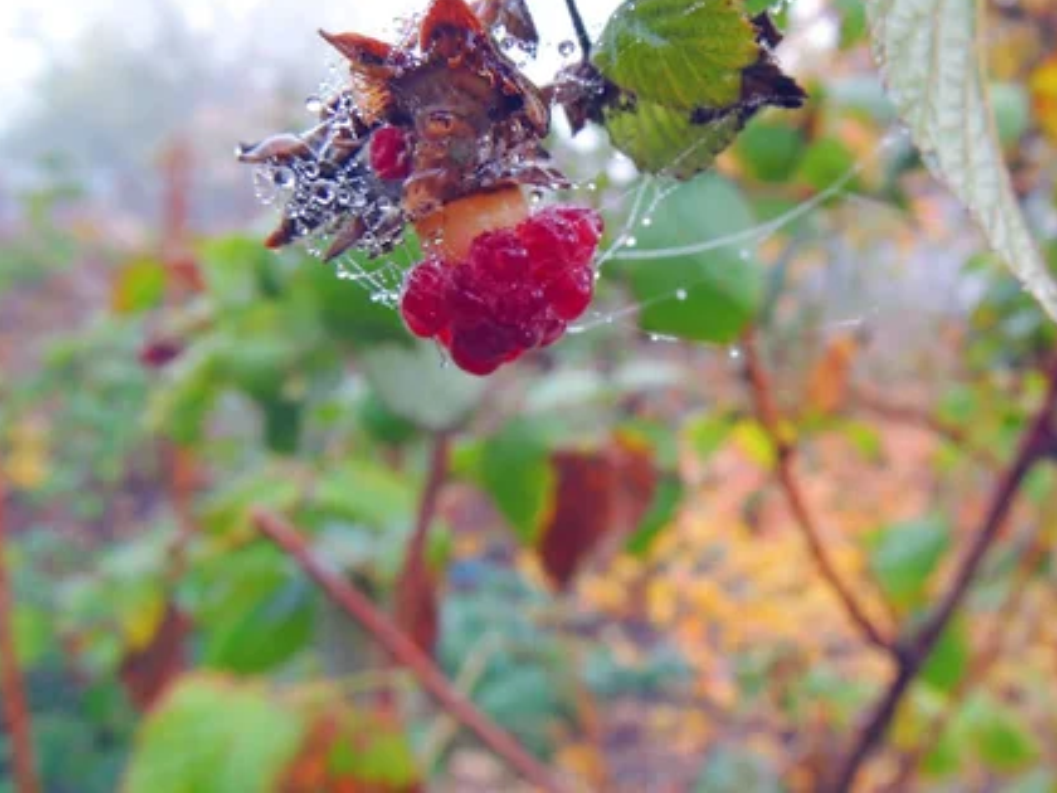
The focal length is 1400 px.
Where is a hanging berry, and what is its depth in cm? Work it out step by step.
Position in the image: (444, 187)
Opposite edges: (333, 36), (549, 343)
Apparent size = sqrt((549 - 333)**2 + (343 - 36)**2) = 375 px
Real size ~ 3.0 cm
Depth = focal length * real size / apparent size = 1400 * 3.0 / 375 = 11.2 cm
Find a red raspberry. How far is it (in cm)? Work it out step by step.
Position in the image: (507, 290)
Opposite edges: (424, 336), (600, 235)
Apparent size = sqrt((600 - 424)**2 + (336 - 235)**2) = 203 px
Real size ~ 1.7 cm
Depth = focal length * real size / apparent size = 1400 * 1.7 / 203 = 11.7 cm
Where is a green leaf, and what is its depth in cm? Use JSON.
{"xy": [675, 31], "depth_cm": 11.3}
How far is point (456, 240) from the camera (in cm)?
11.5
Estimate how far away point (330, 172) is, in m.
0.114
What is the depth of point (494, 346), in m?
0.116
